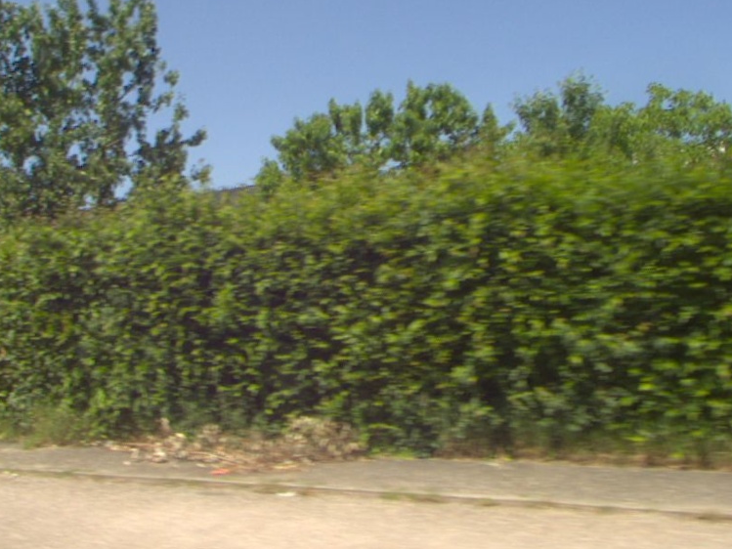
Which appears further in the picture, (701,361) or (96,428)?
(96,428)

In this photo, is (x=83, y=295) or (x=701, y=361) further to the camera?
(x=83, y=295)

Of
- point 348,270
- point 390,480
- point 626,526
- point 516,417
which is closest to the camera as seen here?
point 626,526

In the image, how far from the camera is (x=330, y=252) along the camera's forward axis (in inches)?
347

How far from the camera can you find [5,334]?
1036 centimetres

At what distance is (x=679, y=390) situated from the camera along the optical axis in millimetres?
7916

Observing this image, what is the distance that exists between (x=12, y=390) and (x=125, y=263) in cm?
208

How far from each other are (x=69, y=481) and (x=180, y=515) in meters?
1.79

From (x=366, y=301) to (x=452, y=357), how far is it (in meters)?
0.90

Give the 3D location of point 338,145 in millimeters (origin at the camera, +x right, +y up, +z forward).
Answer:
(-626, 2576, 20298)

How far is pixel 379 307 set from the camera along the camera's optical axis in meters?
8.64

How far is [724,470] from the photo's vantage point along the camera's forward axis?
7481mm

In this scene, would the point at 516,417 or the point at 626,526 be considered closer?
the point at 626,526

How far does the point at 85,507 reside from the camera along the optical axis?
22.9 feet

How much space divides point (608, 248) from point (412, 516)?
9.30 ft

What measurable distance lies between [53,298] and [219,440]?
250 cm

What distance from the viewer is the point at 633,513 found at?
623cm

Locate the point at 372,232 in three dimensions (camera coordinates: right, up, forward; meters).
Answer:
(0.04, 0.35, 8.69)

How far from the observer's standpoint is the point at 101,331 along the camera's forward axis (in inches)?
383

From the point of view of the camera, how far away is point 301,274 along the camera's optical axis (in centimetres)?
898

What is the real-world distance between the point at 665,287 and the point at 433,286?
5.95ft

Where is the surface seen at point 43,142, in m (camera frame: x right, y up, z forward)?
(-4.55, 1.82, 13.21)

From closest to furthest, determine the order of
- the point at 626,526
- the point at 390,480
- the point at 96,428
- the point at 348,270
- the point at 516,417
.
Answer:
the point at 626,526 < the point at 390,480 < the point at 516,417 < the point at 348,270 < the point at 96,428
